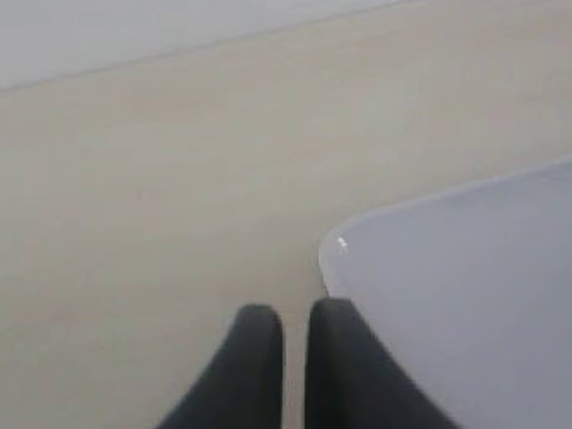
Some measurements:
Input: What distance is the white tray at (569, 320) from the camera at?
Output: 37.0cm
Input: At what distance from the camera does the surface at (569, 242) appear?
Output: 40.9cm
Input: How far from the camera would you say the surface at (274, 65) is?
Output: 62.9cm
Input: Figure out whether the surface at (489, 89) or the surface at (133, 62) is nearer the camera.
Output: the surface at (489, 89)
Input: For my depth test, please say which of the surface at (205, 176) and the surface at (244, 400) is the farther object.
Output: the surface at (205, 176)
